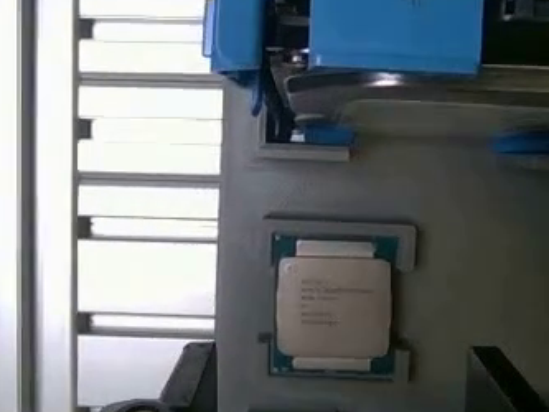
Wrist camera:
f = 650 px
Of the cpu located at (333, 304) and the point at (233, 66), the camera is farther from the cpu located at (333, 304).
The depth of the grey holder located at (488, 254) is 9.9 in.
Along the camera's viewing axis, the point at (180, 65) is 10.2 in out.
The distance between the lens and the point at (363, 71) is 3.9 in.
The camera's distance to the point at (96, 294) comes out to 10.6 in.
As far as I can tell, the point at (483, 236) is 9.8 in from the camera.
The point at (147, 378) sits 10.7 in from the camera.
